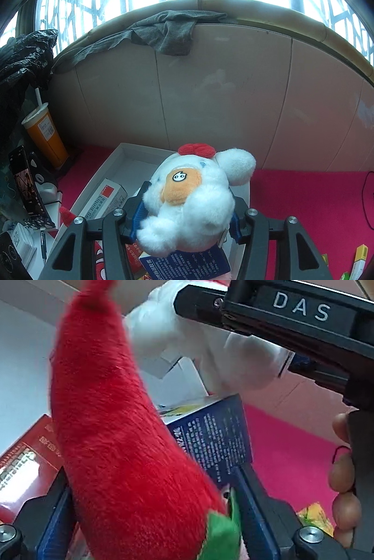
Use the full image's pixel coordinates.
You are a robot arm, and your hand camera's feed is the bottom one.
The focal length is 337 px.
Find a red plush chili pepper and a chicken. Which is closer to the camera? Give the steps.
Red plush chili pepper: at (123, 448), depth ≈ 9.3 cm
Chicken: at (232, 356), depth ≈ 17.6 cm
Comparison: 9.3 < 17.6
Answer: red plush chili pepper
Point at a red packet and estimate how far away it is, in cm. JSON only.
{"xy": [2, 487], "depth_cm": 12.8}
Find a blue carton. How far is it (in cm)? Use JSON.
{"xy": [215, 432], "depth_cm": 19.0}
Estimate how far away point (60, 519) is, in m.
0.09
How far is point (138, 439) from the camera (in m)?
0.09
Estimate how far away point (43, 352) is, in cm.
26.0
